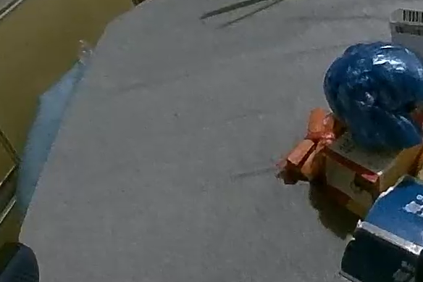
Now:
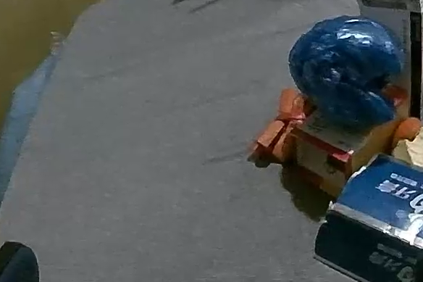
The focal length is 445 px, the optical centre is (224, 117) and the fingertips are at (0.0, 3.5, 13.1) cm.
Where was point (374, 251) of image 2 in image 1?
[398, 268]
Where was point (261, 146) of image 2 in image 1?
[290, 164]
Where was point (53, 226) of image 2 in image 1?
[79, 234]
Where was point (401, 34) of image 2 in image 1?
out of view
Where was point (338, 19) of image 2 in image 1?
[372, 45]
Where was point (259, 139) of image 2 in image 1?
[288, 157]
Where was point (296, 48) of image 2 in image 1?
[332, 71]
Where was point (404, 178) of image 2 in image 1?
out of view
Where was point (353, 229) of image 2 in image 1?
[378, 247]
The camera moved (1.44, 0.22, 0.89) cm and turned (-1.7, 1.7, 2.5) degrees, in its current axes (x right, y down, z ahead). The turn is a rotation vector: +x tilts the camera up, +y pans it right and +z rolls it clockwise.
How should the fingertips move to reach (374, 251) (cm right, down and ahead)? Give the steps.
In image 1: (398, 268)
Lens distortion: too large to triangulate
Depth ~ 24.4 cm
Right of the camera ~ 8.8 cm
Down from the camera ~ 7.9 cm
Offset = (right, down, depth) - fingertips = (8.8, 7.9, 24.4) - (0.0, 3.5, 13.1) = (8.8, 4.4, 11.3) cm
Between the fingers? no
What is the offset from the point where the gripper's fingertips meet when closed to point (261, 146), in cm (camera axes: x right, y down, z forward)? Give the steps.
In image 1: (290, 164)
Lens distortion: small
With the camera's turn undone = (290, 164) rotated by (1.7, -1.7, -2.5) degrees = (278, 148)
Disparity in x = 278 - 261 = 17 px
Pixels from centre = 278 - 224 = 54 px
Depth = (focal length * move right - pixels from centre * move ahead) / disparity = (445 * 1.44 - 54 * 0.89) / 17 = (640.8 - 48.06) / 17 = 592.74 / 17 = 34.9 cm
Right of the camera = (x - centre x) * depth / focal length = (261 - 224) * 34.9 / 445 = 2.9 cm
Down from the camera = (y - centre y) * depth / focal length = (146 - 117) * 34.9 / 445 = 2.3 cm
Offset = (right, down, depth) - fingertips = (2.9, 2.3, 34.9) - (0.0, 3.5, 13.1) = (2.9, -1.2, 21.8) cm
Between the fingers? no
